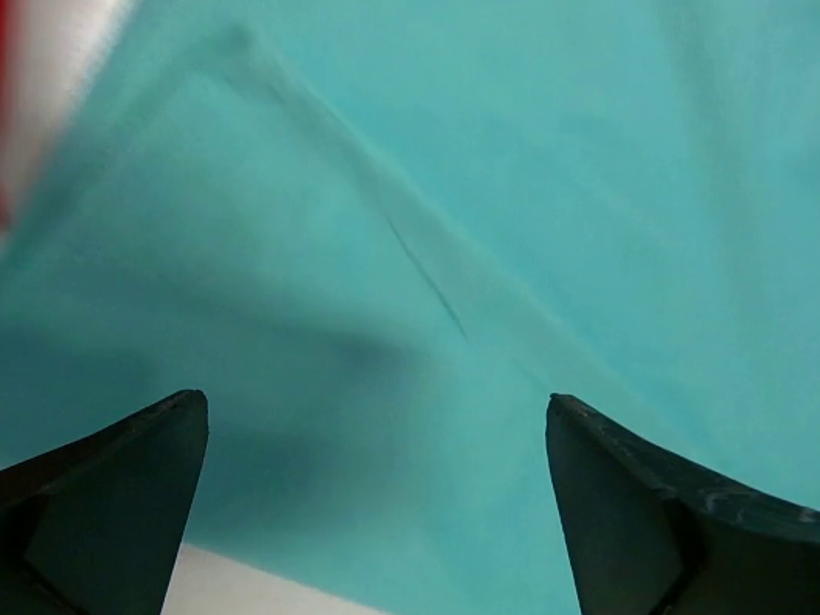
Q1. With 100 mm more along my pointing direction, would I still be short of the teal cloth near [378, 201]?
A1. No.

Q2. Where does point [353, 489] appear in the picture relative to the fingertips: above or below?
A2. Below.

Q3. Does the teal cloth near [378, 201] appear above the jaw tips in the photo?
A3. Yes.

